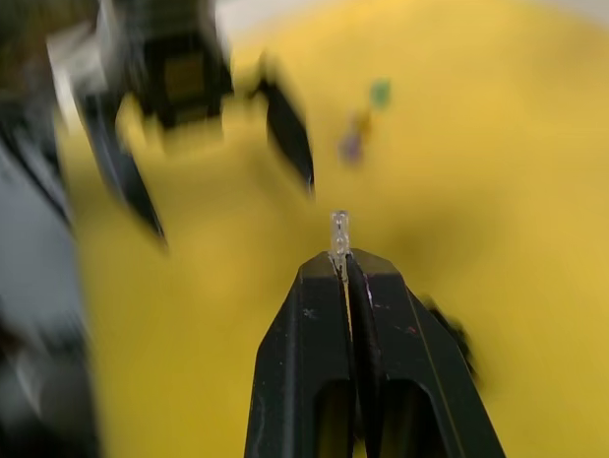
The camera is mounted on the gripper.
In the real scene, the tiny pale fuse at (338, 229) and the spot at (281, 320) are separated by 0.044m, point to point.
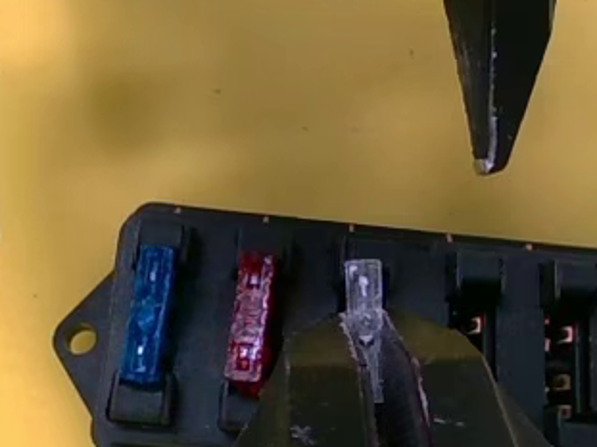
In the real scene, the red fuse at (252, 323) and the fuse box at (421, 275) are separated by 0.030m, point to point.
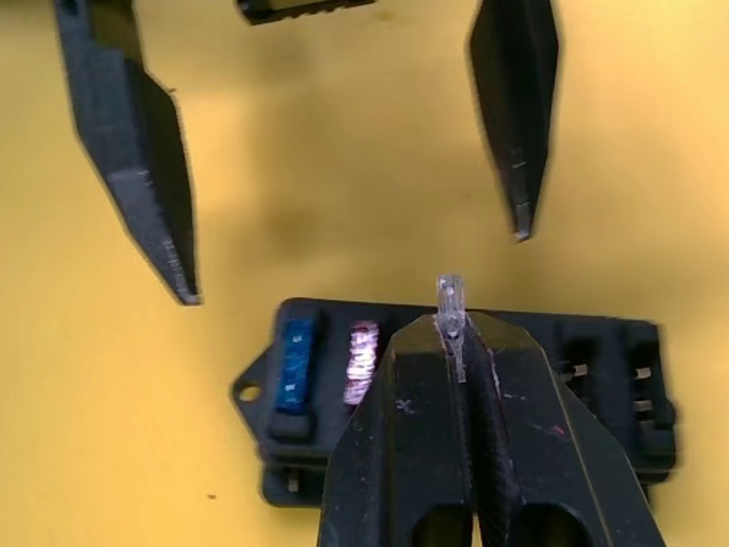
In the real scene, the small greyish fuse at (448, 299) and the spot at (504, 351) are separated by 0.027m, point to point.
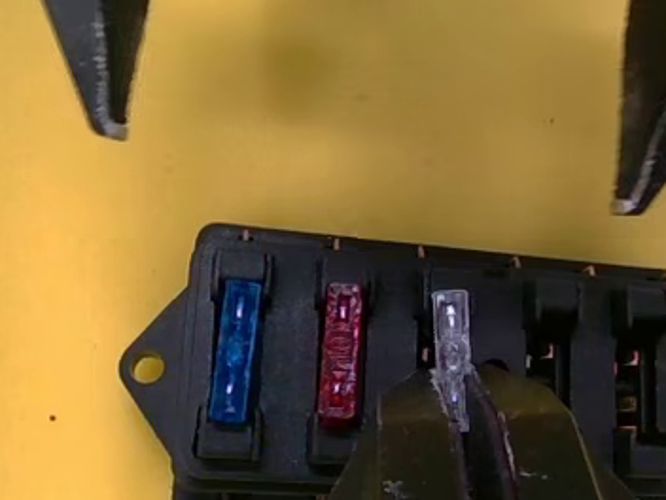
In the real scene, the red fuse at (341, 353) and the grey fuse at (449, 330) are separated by 0.017m, point to point.
